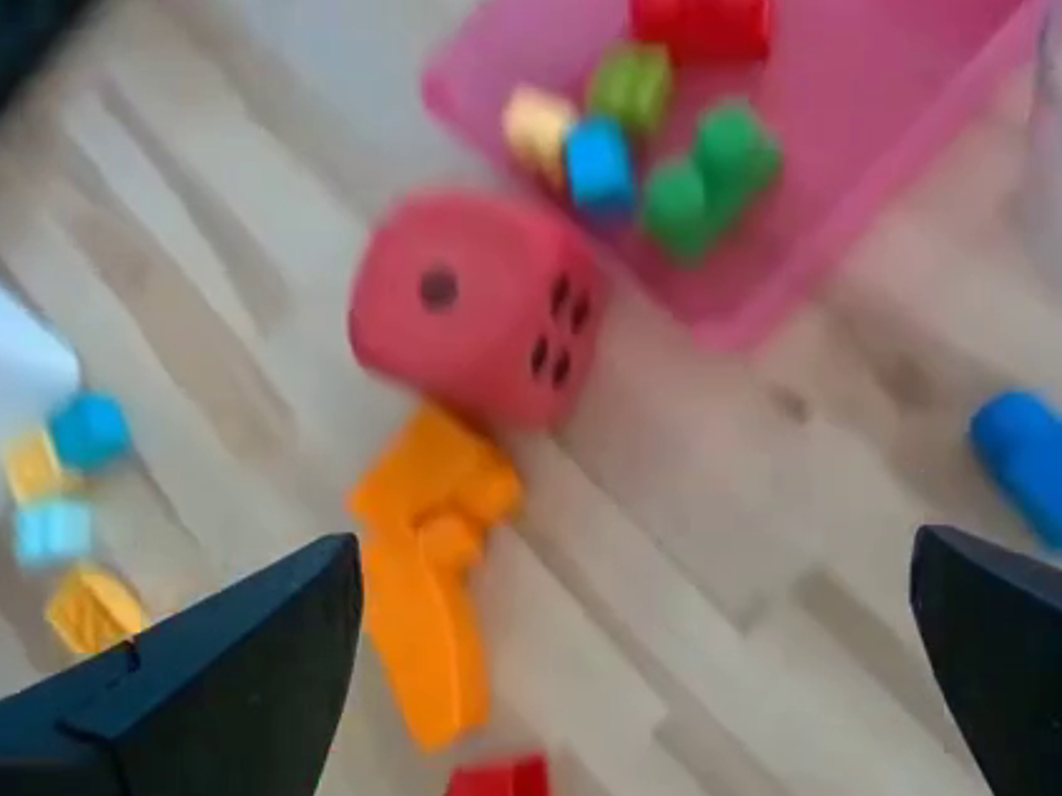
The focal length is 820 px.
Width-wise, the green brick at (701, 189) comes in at 1.4 inches.
